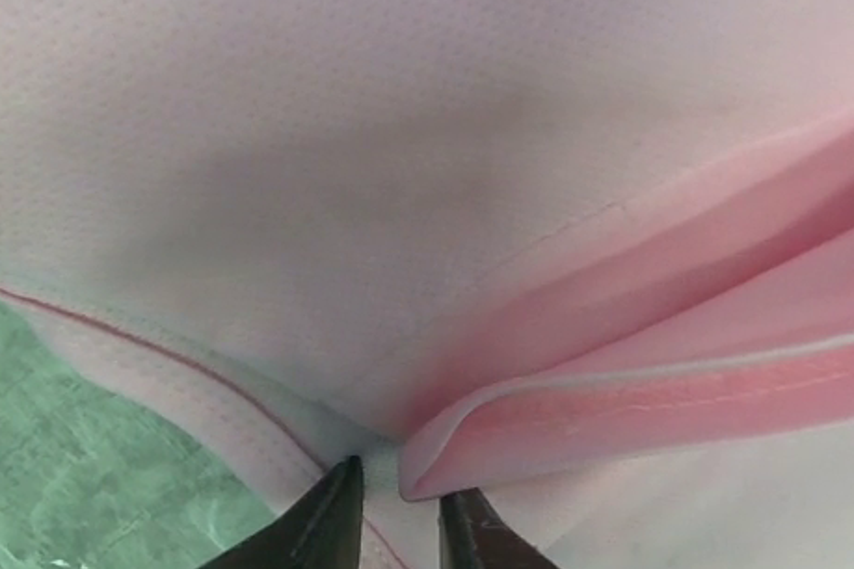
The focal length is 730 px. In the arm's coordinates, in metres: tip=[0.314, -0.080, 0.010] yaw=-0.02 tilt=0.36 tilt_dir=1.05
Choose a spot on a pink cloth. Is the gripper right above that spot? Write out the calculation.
Pink cloth: pixel (560, 227)
Spot straight below the gripper: (396, 468)
Gap right in the picture ≈ 0.031 m
Gap up in the picture ≈ 0.050 m
Picture right, in the arm's axes = (cos(yaw), sin(yaw)) = (cos(-0.02), sin(-0.02)) = (1.000, -0.020)
Picture up, in the arm's axes = (-sin(yaw), cos(yaw)) = (0.020, 1.000)
Move = gap right × picture right + gap up × picture up = 0.031 × (1.000, -0.020) + 0.050 × (0.020, 1.000) = (0.032, 0.049) m
New position = tip + move = (0.314, -0.080) + (0.032, 0.049) = (0.346, -0.031) m
Length of the move = √(0.032² + 0.049²) = 0.059 m
Lined up (within 0.02 m)? 0.059 ≥ 0.02, so no
